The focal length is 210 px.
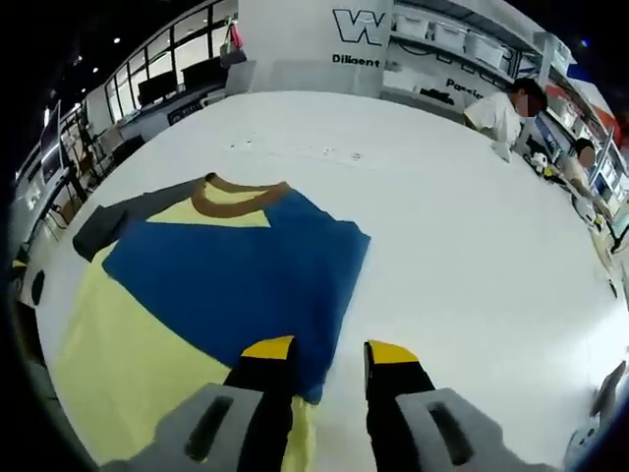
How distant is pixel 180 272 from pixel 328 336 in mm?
146

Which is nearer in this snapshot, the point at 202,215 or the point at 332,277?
the point at 332,277

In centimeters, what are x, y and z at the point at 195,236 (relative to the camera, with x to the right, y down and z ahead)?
(-13.8, -1.0, 18.6)

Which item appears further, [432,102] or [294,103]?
[432,102]

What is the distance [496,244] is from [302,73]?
3.442ft

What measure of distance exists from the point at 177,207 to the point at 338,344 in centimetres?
24.7

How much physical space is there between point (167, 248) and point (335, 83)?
986 mm

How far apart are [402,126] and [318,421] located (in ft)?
1.885

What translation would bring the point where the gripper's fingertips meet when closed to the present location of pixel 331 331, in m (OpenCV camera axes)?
(-0.007, 0.005, 0.009)

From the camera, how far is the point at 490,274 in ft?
0.575

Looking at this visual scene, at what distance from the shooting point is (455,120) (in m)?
1.258

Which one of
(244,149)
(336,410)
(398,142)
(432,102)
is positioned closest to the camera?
(336,410)

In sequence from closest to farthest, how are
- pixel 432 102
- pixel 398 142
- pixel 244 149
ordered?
1. pixel 244 149
2. pixel 398 142
3. pixel 432 102

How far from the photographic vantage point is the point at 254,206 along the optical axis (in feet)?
0.704

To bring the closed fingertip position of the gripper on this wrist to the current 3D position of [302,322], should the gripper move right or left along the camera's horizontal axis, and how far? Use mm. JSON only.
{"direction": "left", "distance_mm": 28}

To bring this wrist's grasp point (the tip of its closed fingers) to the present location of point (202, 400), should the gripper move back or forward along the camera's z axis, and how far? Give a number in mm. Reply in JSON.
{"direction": "back", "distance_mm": 85}

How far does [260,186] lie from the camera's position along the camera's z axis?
0.241m

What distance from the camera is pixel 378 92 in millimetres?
1338

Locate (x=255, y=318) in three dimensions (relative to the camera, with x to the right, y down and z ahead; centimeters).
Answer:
(-5.2, 5.3, 14.0)

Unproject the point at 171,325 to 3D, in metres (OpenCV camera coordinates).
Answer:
(-0.130, 0.067, 0.129)

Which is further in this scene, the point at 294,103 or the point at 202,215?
the point at 294,103

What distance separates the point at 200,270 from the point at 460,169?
17.26 inches

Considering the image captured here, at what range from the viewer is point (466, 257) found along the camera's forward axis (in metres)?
0.189

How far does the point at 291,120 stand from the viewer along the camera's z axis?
1.357 ft

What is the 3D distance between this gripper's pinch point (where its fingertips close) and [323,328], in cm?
1.6

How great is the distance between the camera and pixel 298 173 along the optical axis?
26.5 centimetres

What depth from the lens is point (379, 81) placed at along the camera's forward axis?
126.7cm
